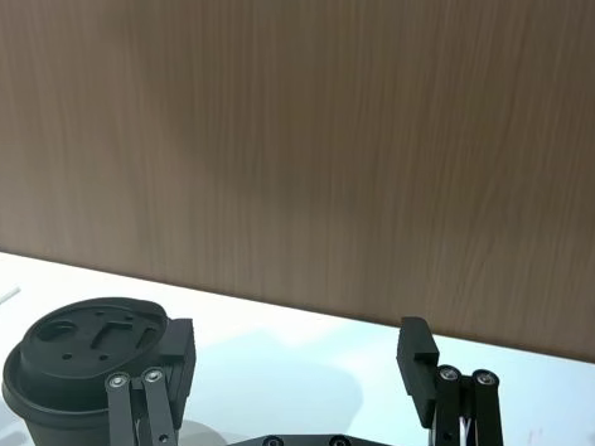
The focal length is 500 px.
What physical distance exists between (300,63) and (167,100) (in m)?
0.127

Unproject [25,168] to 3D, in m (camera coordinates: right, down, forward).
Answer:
(-0.288, -0.058, 0.506)

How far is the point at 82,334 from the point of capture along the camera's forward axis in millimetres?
242

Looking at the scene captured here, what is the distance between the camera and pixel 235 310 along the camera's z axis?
0.469 m

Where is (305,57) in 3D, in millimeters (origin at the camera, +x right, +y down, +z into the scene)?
(6, -130, 389)

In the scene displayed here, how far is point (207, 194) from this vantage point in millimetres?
458

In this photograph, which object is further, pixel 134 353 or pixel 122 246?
pixel 122 246

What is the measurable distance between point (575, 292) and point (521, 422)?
4.54 inches

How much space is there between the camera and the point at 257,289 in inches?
18.94

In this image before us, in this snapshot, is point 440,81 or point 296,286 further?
point 296,286

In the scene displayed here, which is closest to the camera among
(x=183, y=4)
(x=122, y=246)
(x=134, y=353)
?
(x=134, y=353)

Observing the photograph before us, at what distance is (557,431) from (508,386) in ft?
0.151

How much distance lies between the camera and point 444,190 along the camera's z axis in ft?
1.308

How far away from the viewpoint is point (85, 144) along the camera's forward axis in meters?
0.474

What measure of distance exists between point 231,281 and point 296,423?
7.00 inches

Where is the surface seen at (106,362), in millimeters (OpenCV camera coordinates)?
(-88, 64, 223)

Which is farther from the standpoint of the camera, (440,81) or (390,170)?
(390,170)

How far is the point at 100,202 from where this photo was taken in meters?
0.495

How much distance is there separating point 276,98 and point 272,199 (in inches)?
3.48

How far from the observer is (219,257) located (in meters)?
0.480

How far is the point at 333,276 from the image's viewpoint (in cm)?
45.4

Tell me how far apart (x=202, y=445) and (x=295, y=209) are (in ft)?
0.677

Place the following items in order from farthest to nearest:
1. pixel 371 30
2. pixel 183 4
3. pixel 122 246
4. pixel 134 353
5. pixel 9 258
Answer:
1. pixel 9 258
2. pixel 122 246
3. pixel 183 4
4. pixel 371 30
5. pixel 134 353
